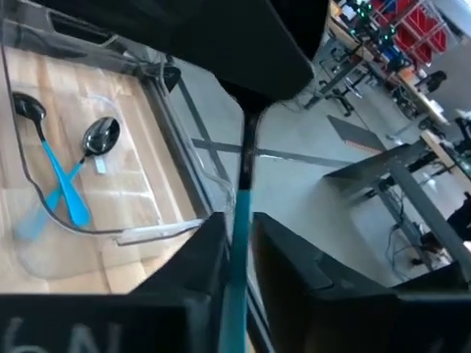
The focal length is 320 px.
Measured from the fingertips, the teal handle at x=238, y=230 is 14mm away.
